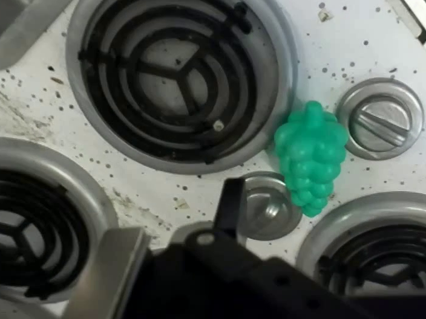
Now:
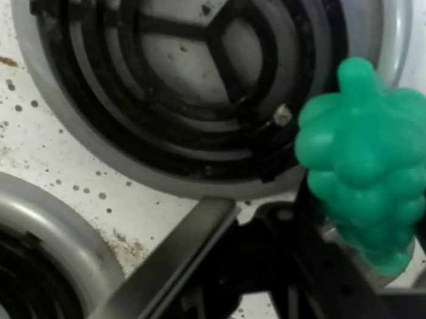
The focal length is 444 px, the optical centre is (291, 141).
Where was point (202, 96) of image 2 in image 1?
[173, 110]
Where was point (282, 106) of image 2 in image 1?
[218, 120]
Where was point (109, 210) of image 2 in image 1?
[111, 175]
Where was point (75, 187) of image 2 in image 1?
[91, 159]
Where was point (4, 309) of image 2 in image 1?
[39, 233]
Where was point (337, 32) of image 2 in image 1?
[251, 81]
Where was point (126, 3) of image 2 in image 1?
[132, 55]
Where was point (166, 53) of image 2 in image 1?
[153, 84]
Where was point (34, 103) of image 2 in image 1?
[71, 106]
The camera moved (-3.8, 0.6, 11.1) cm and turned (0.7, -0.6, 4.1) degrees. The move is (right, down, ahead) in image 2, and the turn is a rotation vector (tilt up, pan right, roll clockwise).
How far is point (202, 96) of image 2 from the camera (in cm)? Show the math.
In image 1: (173, 110)
Lens distortion: small
Without the rotation = (173, 110) rotated by (-0.7, 0.6, -4.1) degrees = (176, 124)
Shift in y = 124 - 96 = 28 px
Pixels from centre = 124 - 141 = -17 px
Depth = (focal length * move down - pixels from centre * move ahead) / shift = (444 * 0.6 - (-17) * 11.1) / 28 = (266.4 - (-188.7)) / 28 = 455.1 / 28 = 16.3 cm
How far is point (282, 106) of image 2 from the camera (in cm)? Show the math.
In image 1: (218, 120)
Lens distortion: small
Without the rotation = (218, 120) rotated by (-0.7, 0.6, -4.1) degrees = (222, 131)
Shift in x = 222 - 282 = -60 px
Pixels from centre = 222 - 291 = -69 px
Depth = (focal length * move right - pixels from centre * move ahead) / shift = (444 * (-3.8) - (-69) * 11.1) / (-60) = (-1687.2 - (-765.9)) / (-60) = -921.3 / (-60) = 15.4 cm
